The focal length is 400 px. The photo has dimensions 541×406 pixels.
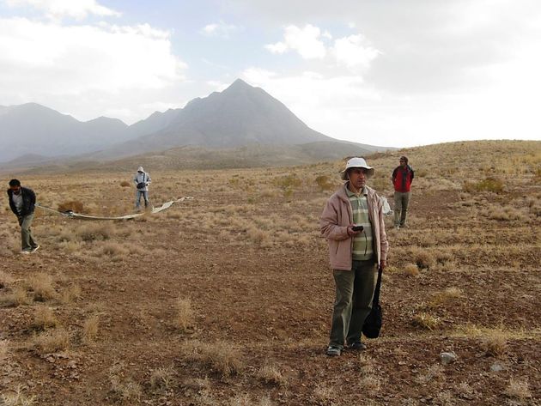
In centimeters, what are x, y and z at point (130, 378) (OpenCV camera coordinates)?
(-152, 189, 429)

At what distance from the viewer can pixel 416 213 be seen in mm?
14578

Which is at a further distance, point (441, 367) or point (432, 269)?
point (432, 269)

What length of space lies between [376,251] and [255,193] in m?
19.2

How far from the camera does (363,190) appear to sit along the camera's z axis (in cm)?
458

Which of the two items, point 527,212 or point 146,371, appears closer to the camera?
point 146,371

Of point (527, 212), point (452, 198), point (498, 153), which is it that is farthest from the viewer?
point (498, 153)

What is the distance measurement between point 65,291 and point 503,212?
13102mm

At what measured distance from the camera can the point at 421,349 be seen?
4.65m

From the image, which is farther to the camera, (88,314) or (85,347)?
(88,314)

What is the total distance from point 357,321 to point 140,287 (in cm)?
461

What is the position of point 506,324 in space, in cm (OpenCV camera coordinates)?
(348, 179, 587)

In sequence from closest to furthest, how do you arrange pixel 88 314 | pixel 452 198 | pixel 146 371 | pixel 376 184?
pixel 146 371 → pixel 88 314 → pixel 452 198 → pixel 376 184

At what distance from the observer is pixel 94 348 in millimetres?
5145

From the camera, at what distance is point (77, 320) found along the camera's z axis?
6129 mm

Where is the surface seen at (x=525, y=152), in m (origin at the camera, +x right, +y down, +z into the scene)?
(22.70, -4.52, 35.44)

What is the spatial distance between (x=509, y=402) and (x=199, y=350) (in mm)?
3295

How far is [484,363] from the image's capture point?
4.21 m

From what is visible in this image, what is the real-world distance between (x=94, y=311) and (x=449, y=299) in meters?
5.90

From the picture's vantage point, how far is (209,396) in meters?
3.91

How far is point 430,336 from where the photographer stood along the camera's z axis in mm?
5562

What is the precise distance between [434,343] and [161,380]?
10.5 feet

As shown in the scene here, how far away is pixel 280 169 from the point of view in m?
57.2
